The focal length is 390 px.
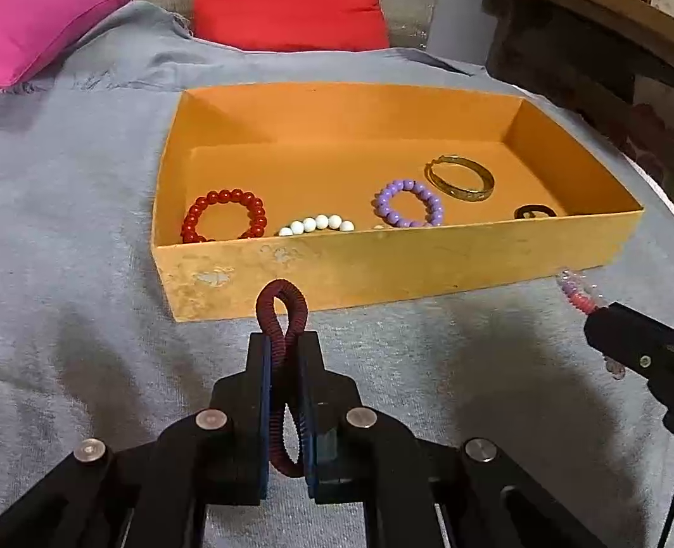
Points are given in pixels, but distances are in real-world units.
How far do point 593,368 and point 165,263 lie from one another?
0.903 ft

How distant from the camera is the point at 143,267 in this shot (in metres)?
0.24

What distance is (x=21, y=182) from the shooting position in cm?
27.6

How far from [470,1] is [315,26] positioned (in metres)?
0.55

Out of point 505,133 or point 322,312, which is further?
point 505,133

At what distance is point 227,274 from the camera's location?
0.19m

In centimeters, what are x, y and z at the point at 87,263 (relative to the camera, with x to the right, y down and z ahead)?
(-17.1, -0.4, 22.9)

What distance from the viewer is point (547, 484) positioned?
0.17 m

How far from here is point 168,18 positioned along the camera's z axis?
0.47 m

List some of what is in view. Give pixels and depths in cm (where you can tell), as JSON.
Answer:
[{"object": "gold bangle", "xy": [460, 178]}, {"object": "dark red coiled band", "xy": [281, 310]}, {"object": "purple bead bracelet", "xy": [408, 203]}, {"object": "orange box", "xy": [379, 265], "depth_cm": 20.8}, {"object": "white bead bracelet", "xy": [317, 225]}, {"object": "small dark ring", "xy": [530, 210]}]

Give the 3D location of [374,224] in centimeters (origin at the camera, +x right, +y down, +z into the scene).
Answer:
(2.7, -3.5, 27.9)

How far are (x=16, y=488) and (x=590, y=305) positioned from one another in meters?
0.30

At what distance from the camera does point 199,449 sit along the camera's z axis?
0.229 ft

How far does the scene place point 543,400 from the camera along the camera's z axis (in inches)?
8.04

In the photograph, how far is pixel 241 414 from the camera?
0.08m

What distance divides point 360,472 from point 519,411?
16.7cm

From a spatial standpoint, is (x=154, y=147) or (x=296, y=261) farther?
(x=154, y=147)

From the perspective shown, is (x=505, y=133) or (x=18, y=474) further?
(x=505, y=133)
